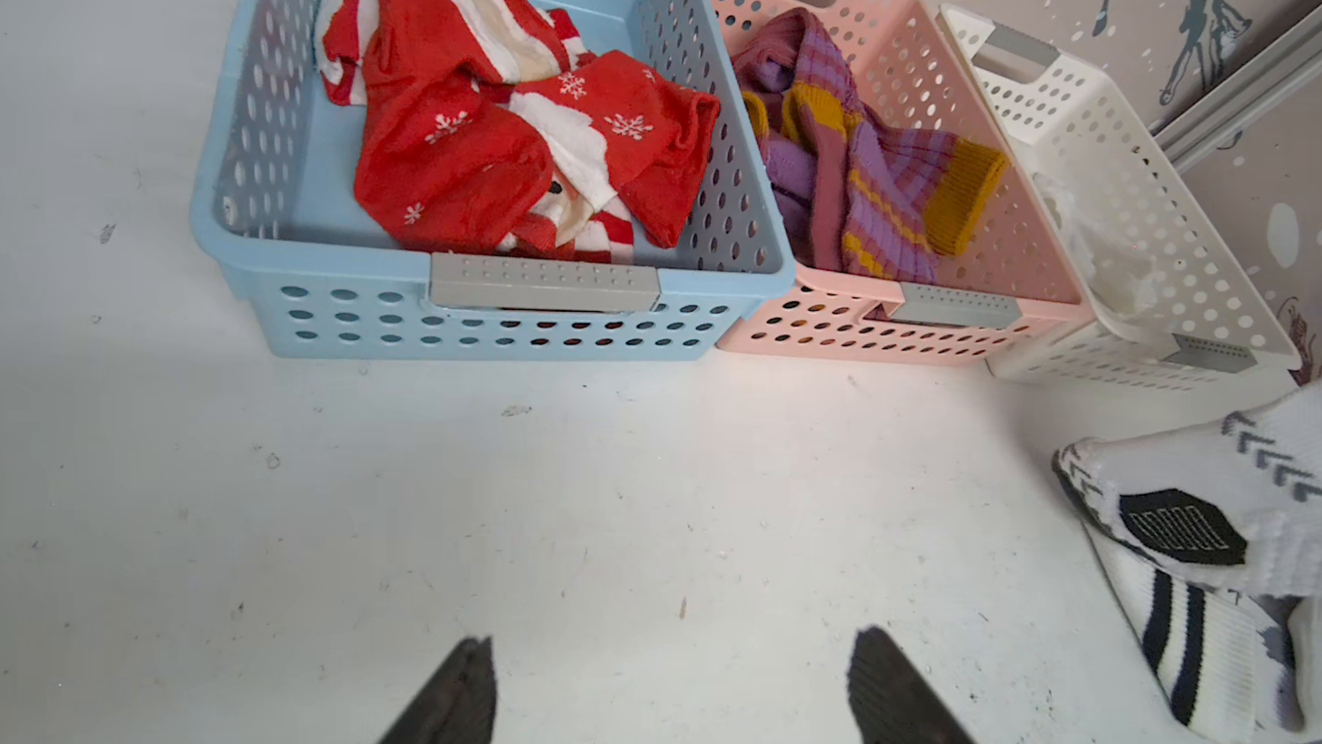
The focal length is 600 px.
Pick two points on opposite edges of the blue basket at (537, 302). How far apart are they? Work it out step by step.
Real size ≈ 21.7 cm
Edges: (220, 77), (735, 81)
Size in pixels = √((735 − 220)² + (81 − 77)²) = 515 px
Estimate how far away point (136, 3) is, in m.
0.299
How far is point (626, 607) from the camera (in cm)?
24.3
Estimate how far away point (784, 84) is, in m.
0.430
